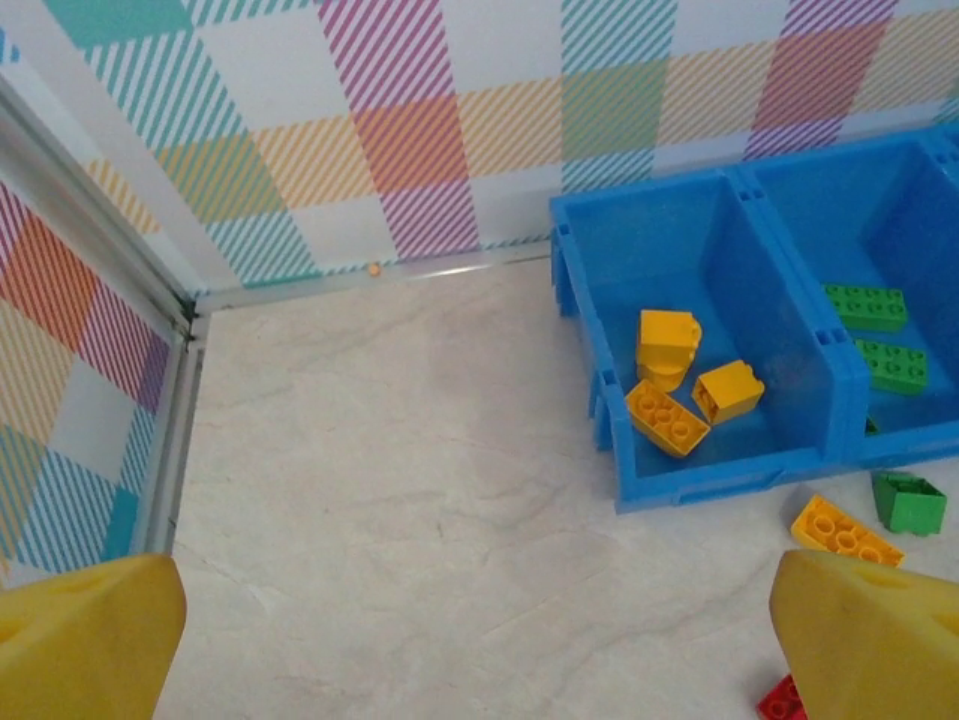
Tell me the gap between the fingertips and the yellow brick at (727, 390). [cm] Leave out the unit.
41.2
